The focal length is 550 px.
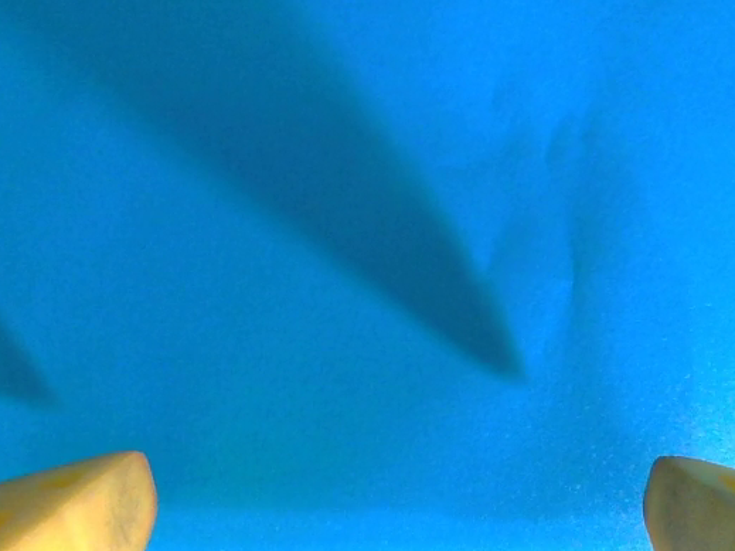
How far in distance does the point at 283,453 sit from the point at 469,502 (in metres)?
0.035

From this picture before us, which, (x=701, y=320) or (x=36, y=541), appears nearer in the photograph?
(x=36, y=541)

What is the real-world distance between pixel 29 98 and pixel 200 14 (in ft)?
0.104

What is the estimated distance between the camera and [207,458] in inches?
3.99

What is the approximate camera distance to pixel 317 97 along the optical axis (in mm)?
90

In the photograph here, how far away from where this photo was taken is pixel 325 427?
0.327 feet

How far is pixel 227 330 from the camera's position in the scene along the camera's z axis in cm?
9.7

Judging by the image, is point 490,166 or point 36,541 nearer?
point 36,541

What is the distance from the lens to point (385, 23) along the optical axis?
3.45 inches

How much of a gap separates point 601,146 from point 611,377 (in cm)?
4.0

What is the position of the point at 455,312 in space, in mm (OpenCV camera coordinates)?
(15, 6, 95)

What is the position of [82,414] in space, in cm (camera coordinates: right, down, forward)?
(-5.2, 2.5, 10.1)

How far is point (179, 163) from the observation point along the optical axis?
0.093m

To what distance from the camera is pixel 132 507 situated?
89 mm

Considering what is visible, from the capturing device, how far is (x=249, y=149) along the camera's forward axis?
0.301ft

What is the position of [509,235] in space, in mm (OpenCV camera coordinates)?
(24, -7, 92)

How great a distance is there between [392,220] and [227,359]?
0.038 metres

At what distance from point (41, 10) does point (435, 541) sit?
0.114m

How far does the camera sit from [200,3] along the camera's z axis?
88mm

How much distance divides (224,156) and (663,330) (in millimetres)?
81
